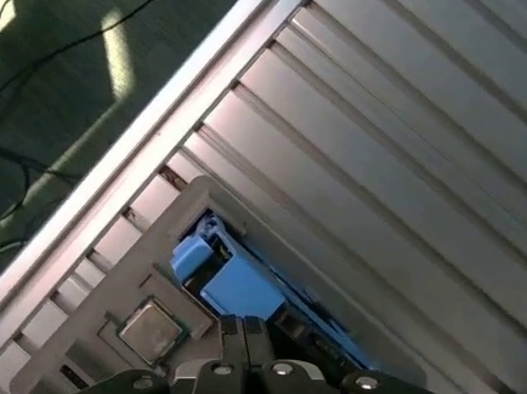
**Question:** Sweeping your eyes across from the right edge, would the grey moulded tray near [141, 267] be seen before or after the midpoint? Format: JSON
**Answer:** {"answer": "after"}

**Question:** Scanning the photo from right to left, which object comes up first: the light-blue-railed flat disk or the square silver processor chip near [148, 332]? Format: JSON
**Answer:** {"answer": "the light-blue-railed flat disk"}

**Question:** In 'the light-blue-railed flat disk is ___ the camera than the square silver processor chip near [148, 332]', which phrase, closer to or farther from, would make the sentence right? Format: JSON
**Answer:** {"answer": "closer to"}

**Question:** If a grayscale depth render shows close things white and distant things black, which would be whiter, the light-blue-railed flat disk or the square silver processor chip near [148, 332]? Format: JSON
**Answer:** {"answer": "the light-blue-railed flat disk"}

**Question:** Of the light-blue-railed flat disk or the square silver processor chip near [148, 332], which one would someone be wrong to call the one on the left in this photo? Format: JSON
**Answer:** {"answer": "the light-blue-railed flat disk"}

